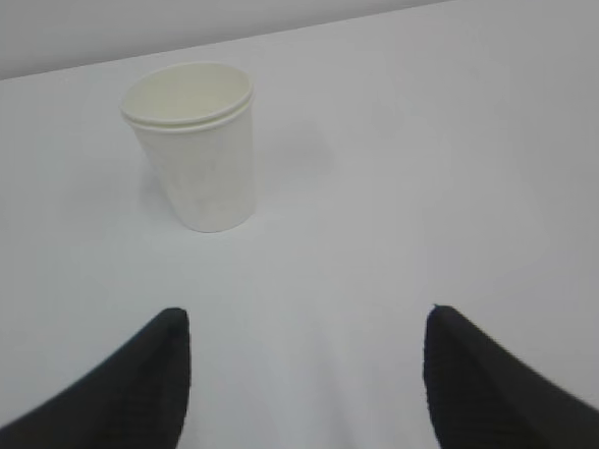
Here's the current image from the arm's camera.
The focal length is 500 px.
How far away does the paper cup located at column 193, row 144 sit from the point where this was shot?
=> Maybe 0.267 metres.
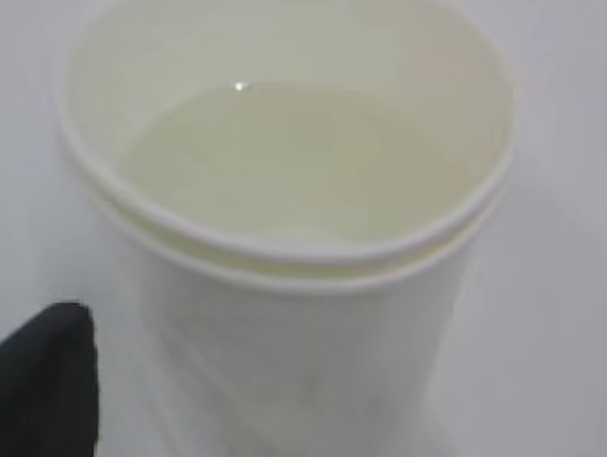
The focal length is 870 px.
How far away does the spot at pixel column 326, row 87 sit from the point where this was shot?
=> Maybe 0.259 metres.
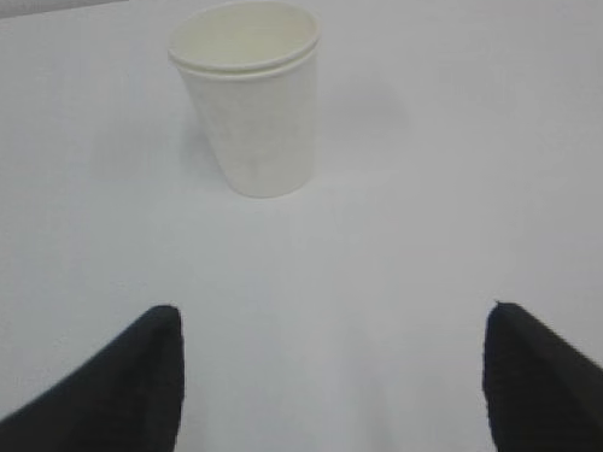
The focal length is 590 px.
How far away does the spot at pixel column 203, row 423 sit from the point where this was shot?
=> Maybe 0.234 metres.
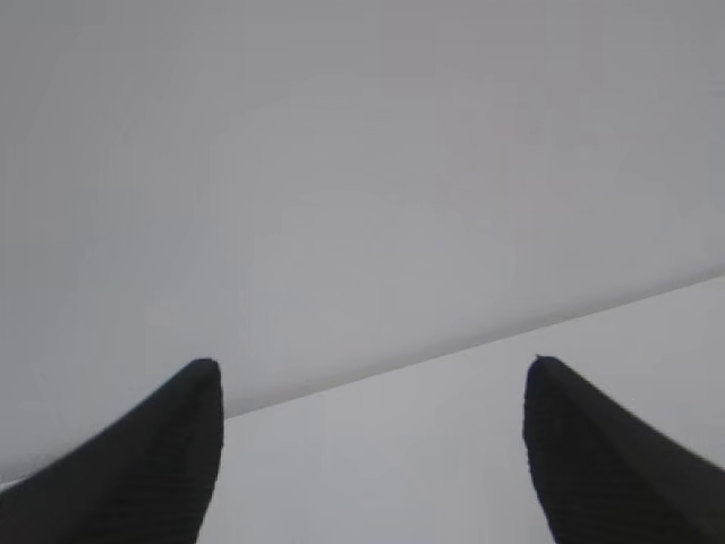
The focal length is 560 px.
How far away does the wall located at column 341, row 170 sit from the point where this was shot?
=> Maybe 0.464 metres.
